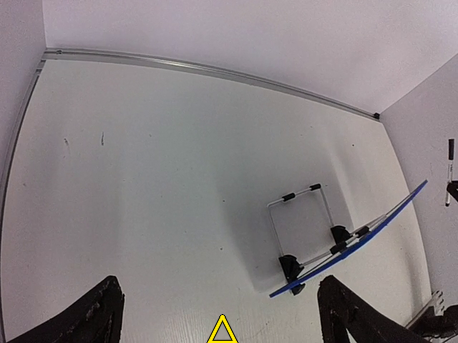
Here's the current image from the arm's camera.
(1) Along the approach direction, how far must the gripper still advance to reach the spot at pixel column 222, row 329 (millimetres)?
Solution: 115 millimeters
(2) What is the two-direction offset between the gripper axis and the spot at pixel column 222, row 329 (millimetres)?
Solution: 2 millimeters left and 269 millimeters down
